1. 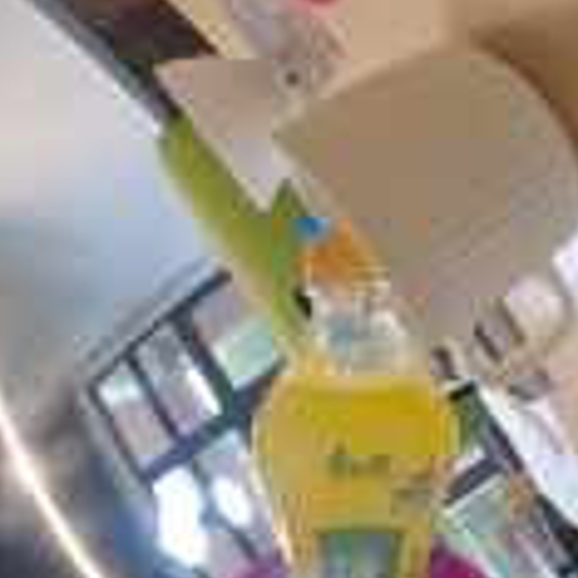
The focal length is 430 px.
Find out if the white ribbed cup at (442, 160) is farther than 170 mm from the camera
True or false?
False.
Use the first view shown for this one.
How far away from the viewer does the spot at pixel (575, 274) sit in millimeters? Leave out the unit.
151
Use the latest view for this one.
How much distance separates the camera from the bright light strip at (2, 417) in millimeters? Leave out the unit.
1043
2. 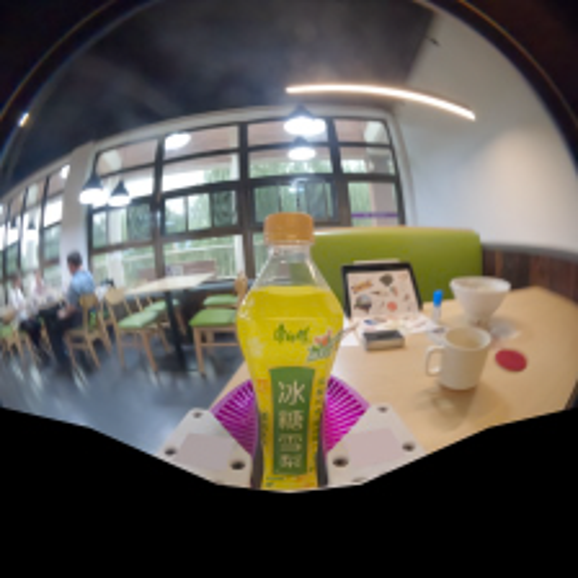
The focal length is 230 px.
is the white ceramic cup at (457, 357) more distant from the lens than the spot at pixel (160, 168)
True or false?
False.
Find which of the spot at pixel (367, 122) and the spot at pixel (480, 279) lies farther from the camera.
spot at pixel (367, 122)
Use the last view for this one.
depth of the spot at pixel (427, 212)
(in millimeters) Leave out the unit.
2409
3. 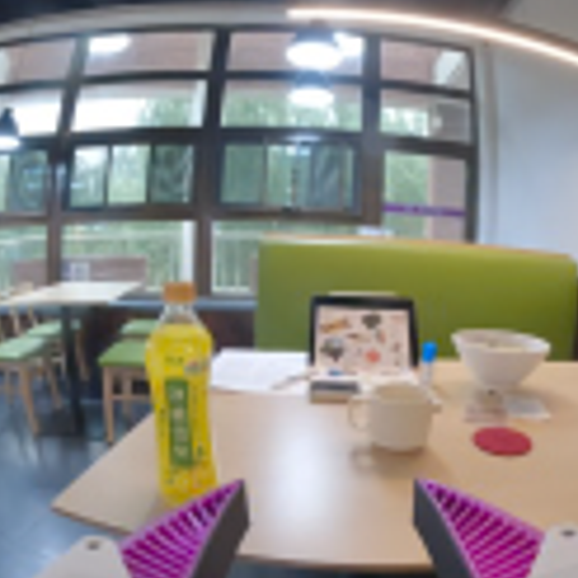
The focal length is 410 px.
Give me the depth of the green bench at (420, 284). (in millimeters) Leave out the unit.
1499
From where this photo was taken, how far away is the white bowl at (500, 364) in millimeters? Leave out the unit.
670
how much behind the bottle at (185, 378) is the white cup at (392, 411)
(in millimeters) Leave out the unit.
115
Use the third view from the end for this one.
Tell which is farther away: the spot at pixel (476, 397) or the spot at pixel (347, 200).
spot at pixel (476, 397)
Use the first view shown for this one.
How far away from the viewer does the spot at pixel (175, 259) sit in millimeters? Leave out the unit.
3027
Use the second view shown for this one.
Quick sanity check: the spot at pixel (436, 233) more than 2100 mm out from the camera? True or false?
False.
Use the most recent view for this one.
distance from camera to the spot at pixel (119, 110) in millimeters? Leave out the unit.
3132
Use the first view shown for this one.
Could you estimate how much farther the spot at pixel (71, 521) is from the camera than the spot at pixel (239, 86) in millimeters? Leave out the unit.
2120
